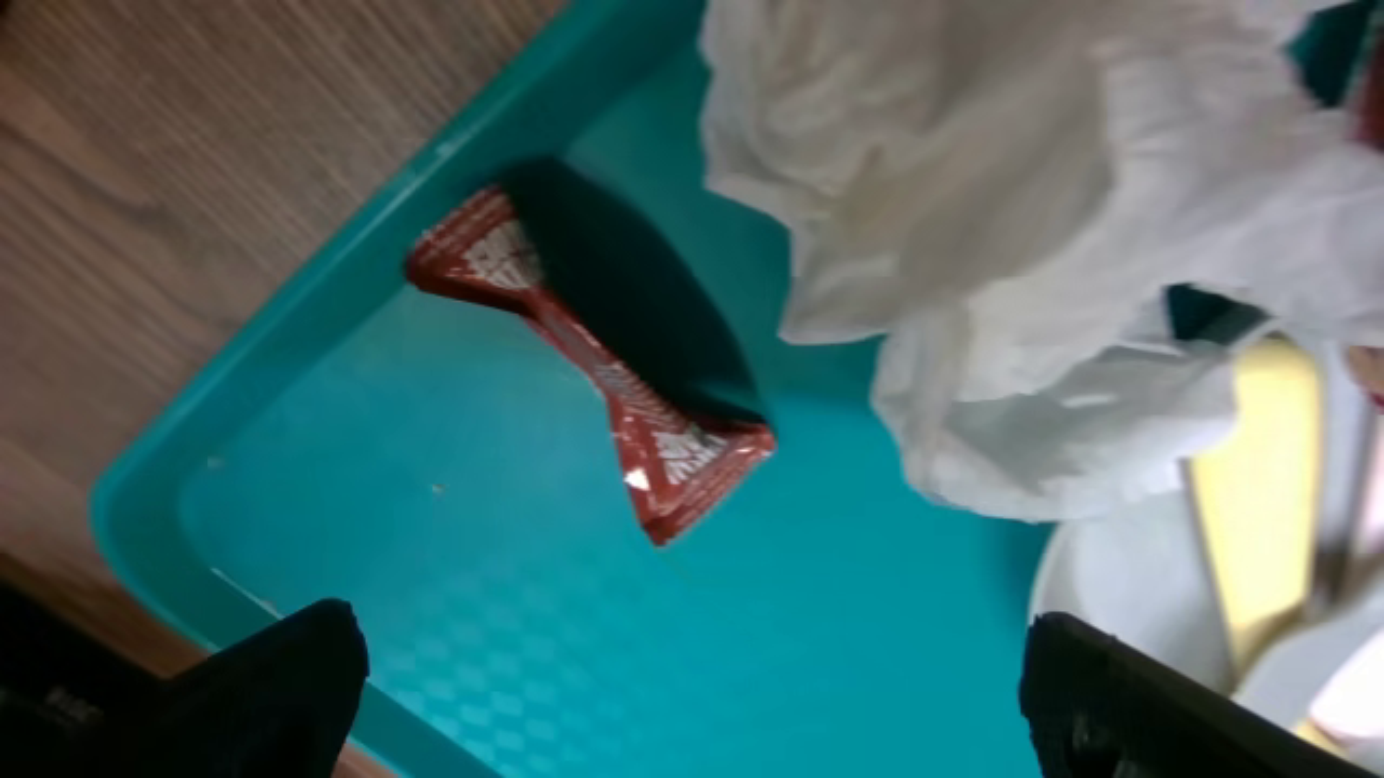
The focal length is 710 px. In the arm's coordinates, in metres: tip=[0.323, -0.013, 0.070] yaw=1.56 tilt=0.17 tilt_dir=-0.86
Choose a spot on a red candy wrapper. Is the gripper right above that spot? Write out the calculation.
Red candy wrapper: pixel (688, 457)
Where the gripper would land: (734, 361)
Offset right in the image ≈ -0.008 m
Offset up in the image ≈ -0.014 m
Image right, in the arm's axes = (cos(yaw), sin(yaw)) = (cos(1.56), sin(1.56)) = (0.011, 1.000)
Image up, in the arm's axes = (-sin(yaw), cos(yaw)) = (-1.000, 0.011)
Move = offset right × image right + offset up × image up = -0.008 × (0.011, 1.000) + (-0.014) × (-1.000, 0.011) = (0.014, -0.008) m
New position = tip + move = (0.323, -0.013) + (0.014, -0.008) = (0.337, -0.021) m
Distance to move = √(0.014² + (-0.008)²) = 0.016 m
Lined up (within 0.02 m)? 0.016 < 0.02, so yes
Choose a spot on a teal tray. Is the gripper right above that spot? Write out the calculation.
Teal tray: pixel (794, 647)
Where the gripper would land: (734, 361)
Offset right in the image ≈ 0.022 m
Offset up in the image ≈ -0.097 m
Image right, in the arm's axes = (cos(yaw), sin(yaw)) = (cos(1.56), sin(1.56)) = (0.011, 1.000)
Image up, in the arm's axes = (-sin(yaw), cos(yaw)) = (-1.000, 0.011)
Move = offset right × image right + offset up × image up = 0.022 × (0.011, 1.000) + (-0.097) × (-1.000, 0.011) = (0.097, 0.021) m
New position = tip + move = (0.323, -0.013) + (0.097, 0.021) = (0.420, 0.008) m
Distance to move = √(0.097² + 0.021²) = 0.099 m
Lined up (within 0.02 m)? 0.099 ≥ 0.02, so no
